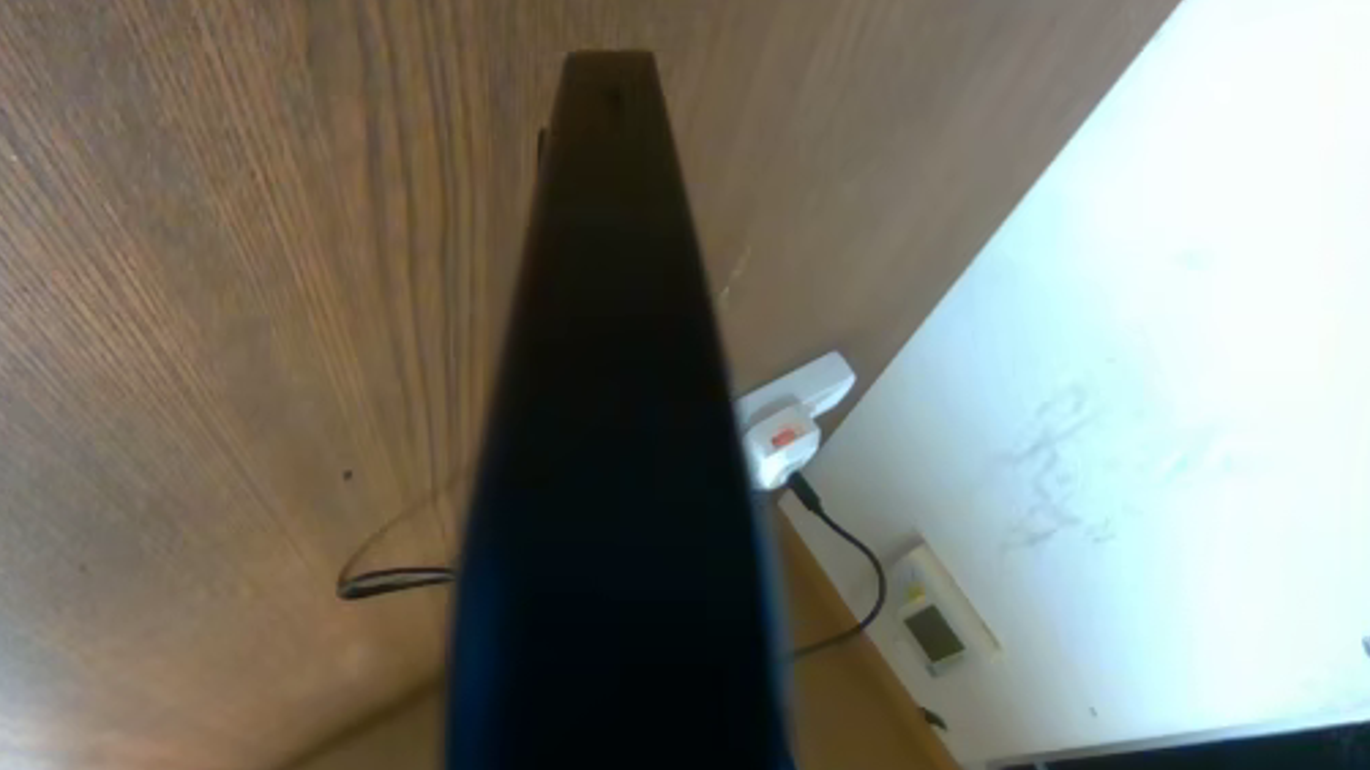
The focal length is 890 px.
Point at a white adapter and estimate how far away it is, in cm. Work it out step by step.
Pixel: (779, 410)
Edges: (778, 378), (815, 451)
Size in pixels = √((815 - 778)² + (451 - 378)²) = 82 px
True size ≈ 5.8 cm
Depth = focal length · true size / size in pixels = 890 · 5.8 / 82 = 63.0 cm
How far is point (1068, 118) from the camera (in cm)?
49.4
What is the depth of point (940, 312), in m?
0.692
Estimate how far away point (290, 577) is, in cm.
46.3
